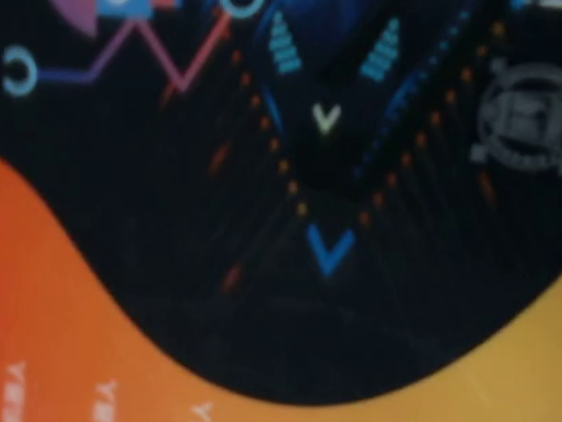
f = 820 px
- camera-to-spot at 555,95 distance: 91 millimeters.
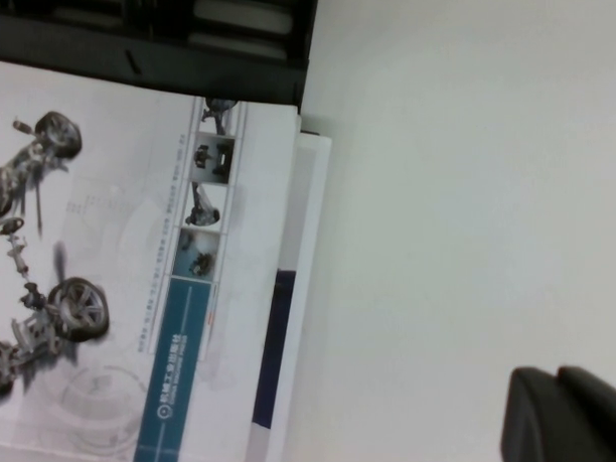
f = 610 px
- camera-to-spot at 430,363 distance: 356 millimeters.
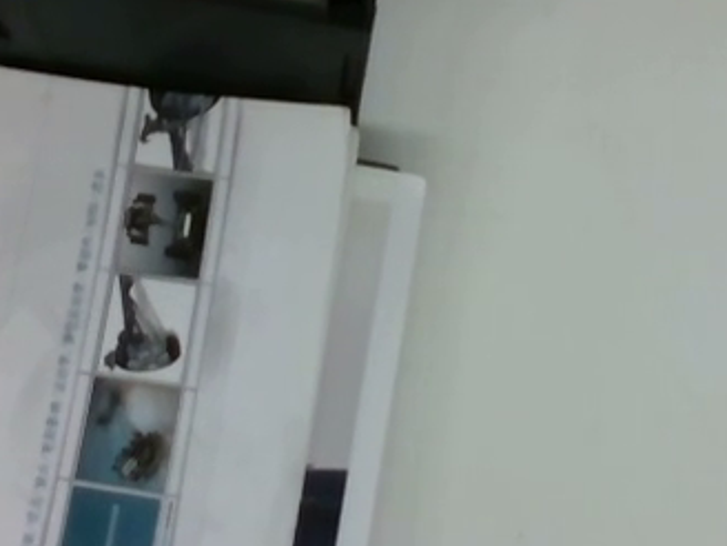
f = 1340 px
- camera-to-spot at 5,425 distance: 319 millimeters.
